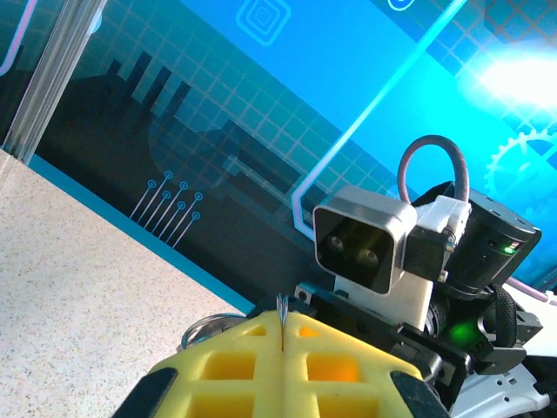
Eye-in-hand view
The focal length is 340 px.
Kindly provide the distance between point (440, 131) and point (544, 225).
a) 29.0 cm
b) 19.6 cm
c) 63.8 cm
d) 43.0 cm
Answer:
a
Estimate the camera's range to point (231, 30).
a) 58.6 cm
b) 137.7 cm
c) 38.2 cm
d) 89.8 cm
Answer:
a
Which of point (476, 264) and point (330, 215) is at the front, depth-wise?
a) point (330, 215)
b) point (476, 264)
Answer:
a
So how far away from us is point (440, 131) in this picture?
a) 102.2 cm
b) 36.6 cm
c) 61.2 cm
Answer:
c
